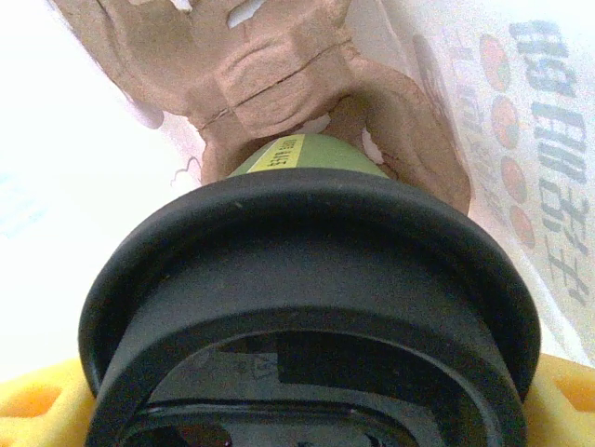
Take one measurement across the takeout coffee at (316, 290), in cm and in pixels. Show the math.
Actual size ≈ 8.3 cm
Endpoints: (90, 290), (526, 290)
Apparent size = 526 - 90 = 436 px
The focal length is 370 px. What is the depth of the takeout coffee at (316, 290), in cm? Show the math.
Distance = focal length × actual size / apparent size = 370 × 8.3 / 436 = 7.0 cm
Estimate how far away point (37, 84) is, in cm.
19.0
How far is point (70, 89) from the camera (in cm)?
19.1
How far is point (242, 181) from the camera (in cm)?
6.7
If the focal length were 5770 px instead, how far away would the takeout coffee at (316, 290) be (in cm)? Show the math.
Distance = focal length × actual size / apparent size = 5770 × 8.3 / 436 = 109.8 cm
